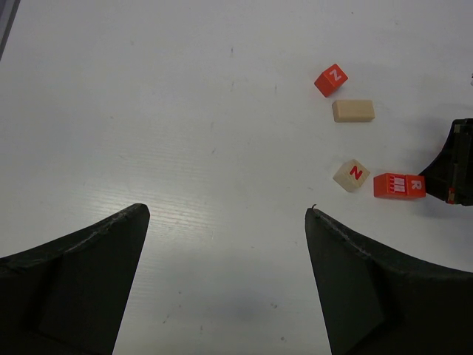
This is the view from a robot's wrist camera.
<question>Starting from the centre of the picture, which direction leads toward the tan cube near [352, 174], right or left?</question>
<answer>Right</answer>
<question>Suppose the planner mirrors the frame horizontally. Which side, left or right, holds the tan rectangular block near [347, 110]?</question>
<answer>Left</answer>
